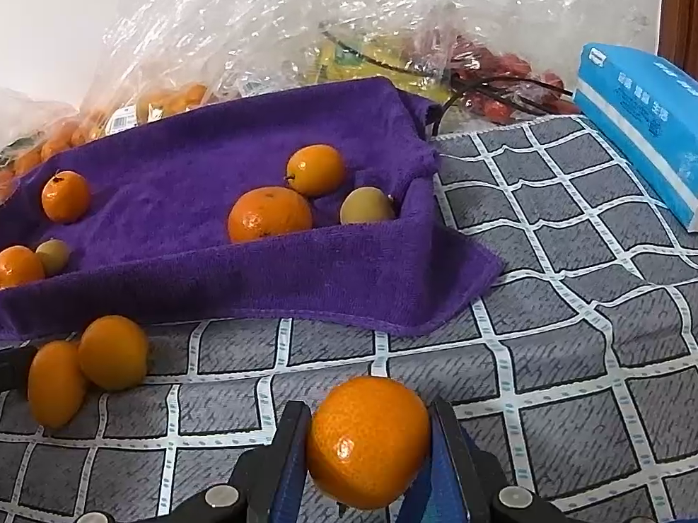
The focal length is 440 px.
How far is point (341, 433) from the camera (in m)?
0.10
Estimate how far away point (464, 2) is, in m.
0.29
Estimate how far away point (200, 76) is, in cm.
38.1
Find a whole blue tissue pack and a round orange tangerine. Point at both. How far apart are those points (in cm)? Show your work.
Whole blue tissue pack: pixel (679, 135), depth ≈ 18.7 cm
Round orange tangerine: pixel (369, 440), depth ≈ 10.2 cm
Gap across the image ≈ 21.8 cm
Depth gap = 18.7 - 10.2 = 8.5 cm
Straight-line distance = √(gap across the image² + depth gap²) = √(21.8² + 8.5²) = 23.4 cm
